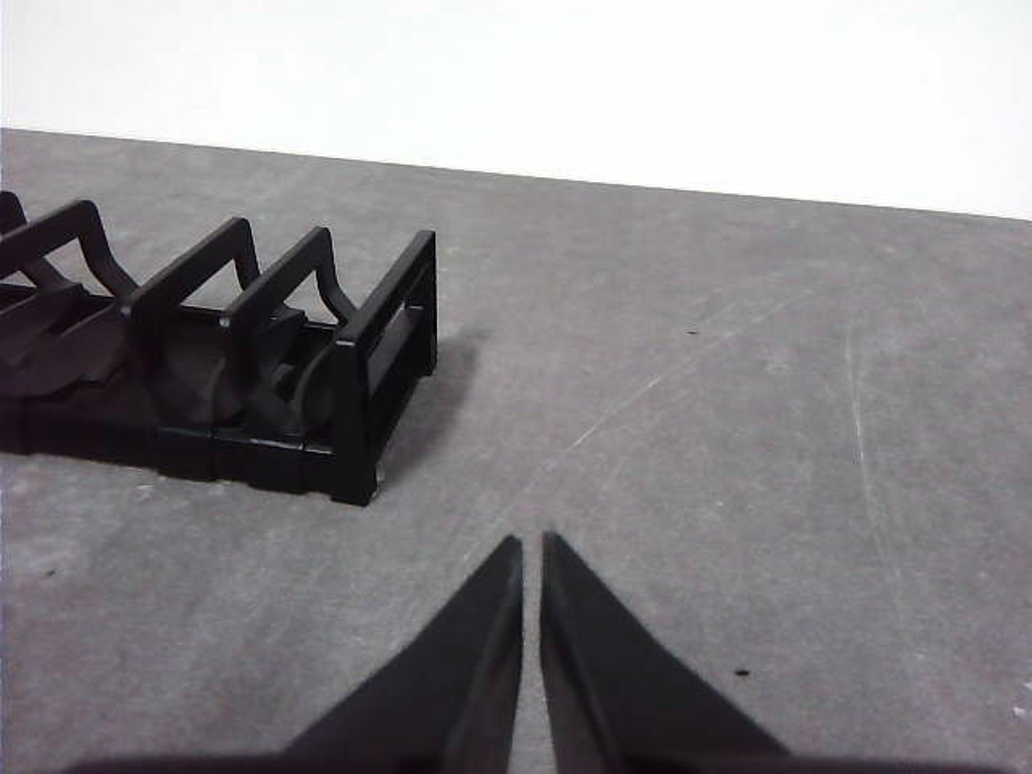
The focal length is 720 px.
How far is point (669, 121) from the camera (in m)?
0.659
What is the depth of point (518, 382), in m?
0.391
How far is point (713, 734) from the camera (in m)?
0.068
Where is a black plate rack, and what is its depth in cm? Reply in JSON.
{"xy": [255, 394], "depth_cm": 29.6}
